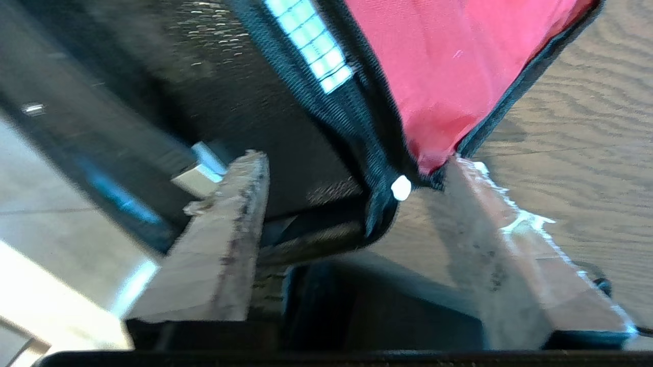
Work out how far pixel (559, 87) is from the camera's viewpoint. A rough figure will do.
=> ~23 cm.
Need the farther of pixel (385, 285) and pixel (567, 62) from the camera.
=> Pixel (385, 285).
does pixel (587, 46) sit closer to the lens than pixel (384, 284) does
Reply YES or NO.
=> YES.
